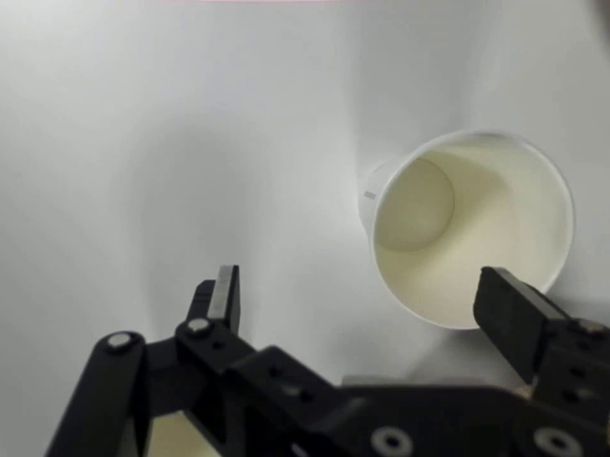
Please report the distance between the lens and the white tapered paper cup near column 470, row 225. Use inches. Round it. About 10 inches
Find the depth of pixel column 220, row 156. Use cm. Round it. About 27 centimeters
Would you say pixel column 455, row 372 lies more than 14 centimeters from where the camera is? Yes
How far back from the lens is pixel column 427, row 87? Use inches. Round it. About 11 inches
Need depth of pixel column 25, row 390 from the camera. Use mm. About 282 millimeters
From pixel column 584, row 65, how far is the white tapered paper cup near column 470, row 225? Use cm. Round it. About 11 centimeters
